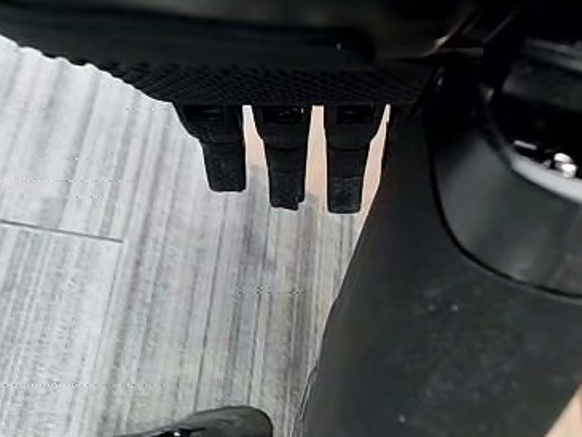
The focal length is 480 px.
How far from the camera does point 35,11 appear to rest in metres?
0.058

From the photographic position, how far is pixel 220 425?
0.551 metres

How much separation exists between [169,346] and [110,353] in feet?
0.207

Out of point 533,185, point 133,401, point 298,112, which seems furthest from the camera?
point 133,401

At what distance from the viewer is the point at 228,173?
0.183 meters

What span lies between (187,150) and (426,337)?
0.641 m

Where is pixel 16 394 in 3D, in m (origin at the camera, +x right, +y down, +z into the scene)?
(-0.284, 0.182, 0.546)

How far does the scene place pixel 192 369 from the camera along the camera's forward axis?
0.588 meters

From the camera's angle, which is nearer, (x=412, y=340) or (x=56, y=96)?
(x=412, y=340)

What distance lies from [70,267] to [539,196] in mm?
618

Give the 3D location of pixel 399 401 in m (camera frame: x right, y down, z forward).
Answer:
(0.015, 0.024, 0.065)

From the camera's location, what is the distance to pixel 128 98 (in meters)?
0.677

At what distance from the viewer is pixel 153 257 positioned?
0.618 m

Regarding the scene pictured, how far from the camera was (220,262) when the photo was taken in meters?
0.633

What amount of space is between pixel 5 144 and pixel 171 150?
0.636 feet

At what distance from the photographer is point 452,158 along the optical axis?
0.174ft

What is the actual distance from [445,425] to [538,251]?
28 mm

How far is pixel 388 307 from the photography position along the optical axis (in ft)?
0.206

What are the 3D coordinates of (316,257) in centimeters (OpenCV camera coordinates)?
(3.5, 5.2, 65.7)

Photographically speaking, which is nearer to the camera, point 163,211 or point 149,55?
point 149,55

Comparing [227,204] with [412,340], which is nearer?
[412,340]

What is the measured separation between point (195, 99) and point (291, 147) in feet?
0.225

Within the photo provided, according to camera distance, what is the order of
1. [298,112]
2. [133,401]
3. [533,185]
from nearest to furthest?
[533,185] → [298,112] → [133,401]
